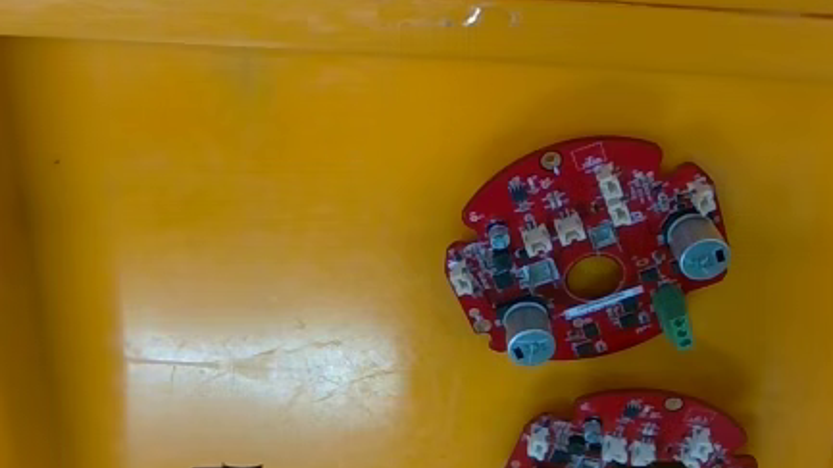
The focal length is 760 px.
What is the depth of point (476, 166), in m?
0.25
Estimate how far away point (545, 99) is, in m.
0.24
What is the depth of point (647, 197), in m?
0.24
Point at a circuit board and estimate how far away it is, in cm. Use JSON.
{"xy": [539, 224], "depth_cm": 24.4}
